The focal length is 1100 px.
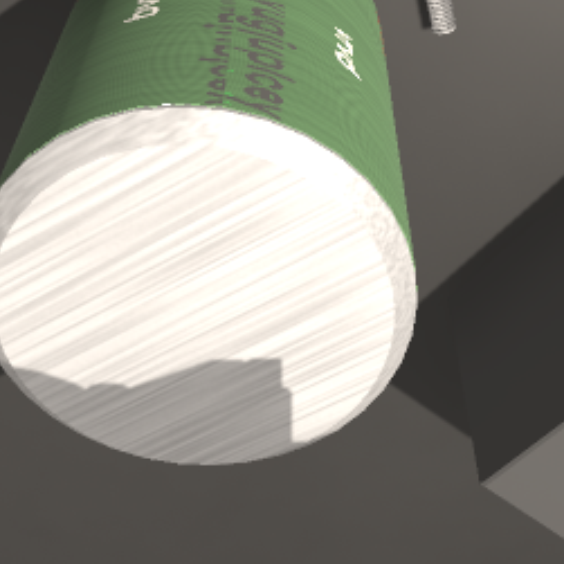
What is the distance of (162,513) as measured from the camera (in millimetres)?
369

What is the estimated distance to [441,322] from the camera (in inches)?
12.64

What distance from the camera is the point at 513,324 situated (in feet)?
0.919

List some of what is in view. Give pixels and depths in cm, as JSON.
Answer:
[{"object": "can", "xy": [205, 198], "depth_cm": 17.0}]

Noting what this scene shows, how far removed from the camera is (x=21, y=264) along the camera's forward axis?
0.582 ft

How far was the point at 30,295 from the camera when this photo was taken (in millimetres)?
181

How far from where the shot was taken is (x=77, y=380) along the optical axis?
0.191 m

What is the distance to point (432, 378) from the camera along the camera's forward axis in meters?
0.333
